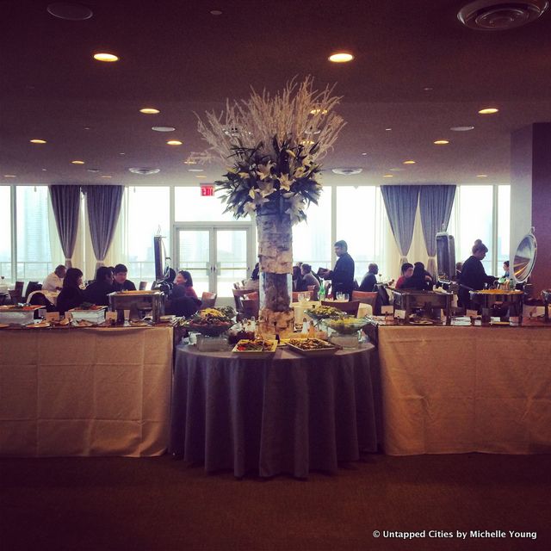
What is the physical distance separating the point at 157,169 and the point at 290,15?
23.5 feet

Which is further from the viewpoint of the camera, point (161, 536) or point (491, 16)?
point (491, 16)

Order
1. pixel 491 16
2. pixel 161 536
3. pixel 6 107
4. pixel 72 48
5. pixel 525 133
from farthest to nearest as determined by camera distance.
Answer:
pixel 525 133, pixel 6 107, pixel 72 48, pixel 491 16, pixel 161 536

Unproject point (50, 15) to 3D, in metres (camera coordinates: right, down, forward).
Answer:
(-1.28, -1.48, 3.40)

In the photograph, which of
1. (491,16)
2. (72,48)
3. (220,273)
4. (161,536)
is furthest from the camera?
(220,273)

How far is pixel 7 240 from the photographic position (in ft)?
44.0

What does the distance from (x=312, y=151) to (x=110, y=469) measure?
7.69 feet

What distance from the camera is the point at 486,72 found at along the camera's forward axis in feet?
15.1

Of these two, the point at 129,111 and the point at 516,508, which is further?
the point at 129,111

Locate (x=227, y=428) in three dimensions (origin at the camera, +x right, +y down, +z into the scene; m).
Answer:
(-0.28, 0.91, 3.55)

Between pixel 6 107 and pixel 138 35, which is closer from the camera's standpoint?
pixel 138 35

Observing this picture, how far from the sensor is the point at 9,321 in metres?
4.22

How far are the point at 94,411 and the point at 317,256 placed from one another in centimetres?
993

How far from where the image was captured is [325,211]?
13547 mm

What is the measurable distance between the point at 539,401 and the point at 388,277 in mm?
9430

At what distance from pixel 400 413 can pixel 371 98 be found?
9.50 ft

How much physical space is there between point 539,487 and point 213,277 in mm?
10284

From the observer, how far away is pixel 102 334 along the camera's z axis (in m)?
3.95

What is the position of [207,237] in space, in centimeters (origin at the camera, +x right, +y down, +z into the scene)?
(-151, -85, 1333)

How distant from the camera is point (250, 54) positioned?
4.14 meters

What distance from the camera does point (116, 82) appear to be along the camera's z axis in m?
4.86

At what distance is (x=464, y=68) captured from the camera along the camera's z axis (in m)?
4.48

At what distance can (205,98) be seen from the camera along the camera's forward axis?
17.6 feet
